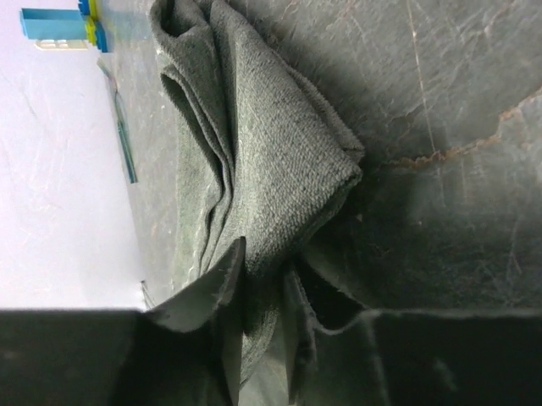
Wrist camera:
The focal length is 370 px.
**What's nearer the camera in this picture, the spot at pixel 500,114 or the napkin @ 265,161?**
It's the spot at pixel 500,114.

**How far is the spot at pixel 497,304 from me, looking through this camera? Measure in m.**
Maybe 0.086 meters.

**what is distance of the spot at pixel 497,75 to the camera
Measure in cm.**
The depth is 7.7 centimeters.

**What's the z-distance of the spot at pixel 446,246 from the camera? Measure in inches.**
I'd say 3.8 inches.

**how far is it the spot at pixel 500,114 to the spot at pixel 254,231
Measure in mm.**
approx 81 millimeters

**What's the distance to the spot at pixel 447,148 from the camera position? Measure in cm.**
Approximately 9.0 centimeters.

